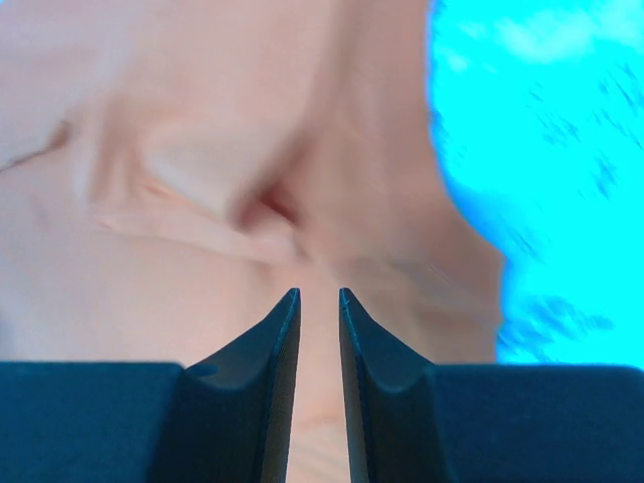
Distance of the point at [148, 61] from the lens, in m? The point at [148, 61] sits 0.202 meters from the camera.
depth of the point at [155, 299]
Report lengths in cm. The point at [155, 299] lies at roughly 27.8 centimeters from the camera.
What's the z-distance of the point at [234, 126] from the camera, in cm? The distance between the lens and the point at [234, 126] is 19.2 centimeters.
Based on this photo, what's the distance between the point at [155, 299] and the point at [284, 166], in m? The point at [155, 299] and the point at [284, 166] sit about 0.154 meters from each other.
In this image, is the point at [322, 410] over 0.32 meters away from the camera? No
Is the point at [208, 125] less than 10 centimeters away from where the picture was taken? No
